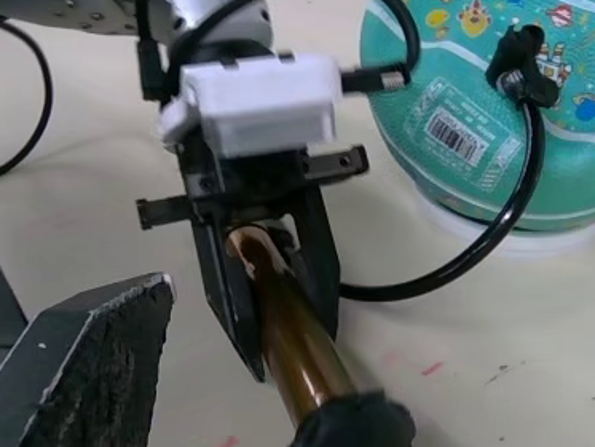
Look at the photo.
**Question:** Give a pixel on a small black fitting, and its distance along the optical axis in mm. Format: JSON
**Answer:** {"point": [520, 51], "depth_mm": 271}

